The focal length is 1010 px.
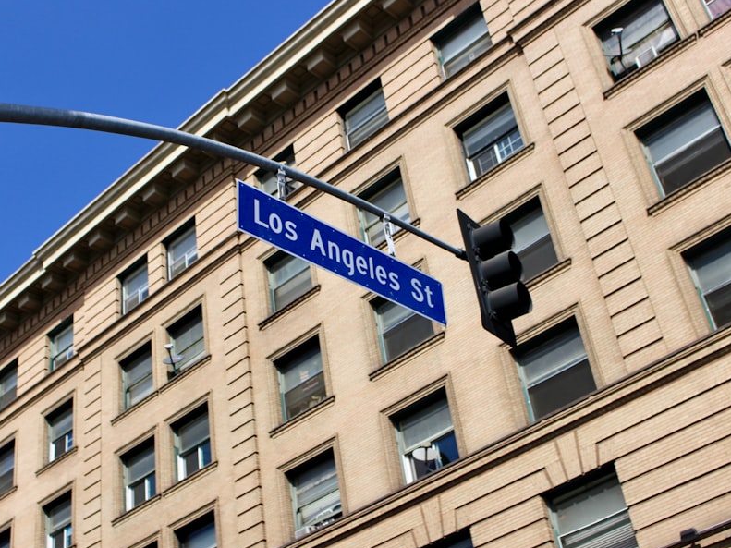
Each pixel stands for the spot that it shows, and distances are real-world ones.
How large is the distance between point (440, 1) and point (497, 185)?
6.55m

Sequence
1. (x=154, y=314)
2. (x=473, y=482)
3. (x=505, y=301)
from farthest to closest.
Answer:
1. (x=154, y=314)
2. (x=473, y=482)
3. (x=505, y=301)

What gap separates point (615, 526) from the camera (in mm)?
18180

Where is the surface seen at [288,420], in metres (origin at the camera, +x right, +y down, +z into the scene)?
(-1.86, 3.54, 24.55)

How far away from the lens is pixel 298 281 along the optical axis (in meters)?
26.5

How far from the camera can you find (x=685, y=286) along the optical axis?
742 inches

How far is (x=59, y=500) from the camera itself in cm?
2975

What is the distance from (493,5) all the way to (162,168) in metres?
11.4

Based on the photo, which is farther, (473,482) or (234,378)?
(234,378)

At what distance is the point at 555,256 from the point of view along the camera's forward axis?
843 inches

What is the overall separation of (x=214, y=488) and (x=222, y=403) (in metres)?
2.21

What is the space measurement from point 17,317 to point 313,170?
545 inches

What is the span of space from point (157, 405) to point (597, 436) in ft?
45.2

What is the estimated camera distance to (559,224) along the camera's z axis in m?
21.5

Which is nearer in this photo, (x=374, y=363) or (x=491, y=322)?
(x=491, y=322)

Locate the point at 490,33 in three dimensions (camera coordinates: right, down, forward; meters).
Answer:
(3.12, -6.02, 25.30)

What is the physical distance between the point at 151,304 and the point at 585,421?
15518 millimetres

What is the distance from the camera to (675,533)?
1692cm

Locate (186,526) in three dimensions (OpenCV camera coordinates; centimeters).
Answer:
(-452, 636, 2556)

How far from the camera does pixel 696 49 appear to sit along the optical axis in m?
20.9

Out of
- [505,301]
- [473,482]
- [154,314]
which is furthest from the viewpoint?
[154,314]

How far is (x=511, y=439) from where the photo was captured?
19.7 meters

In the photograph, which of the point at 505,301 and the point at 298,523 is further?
the point at 298,523
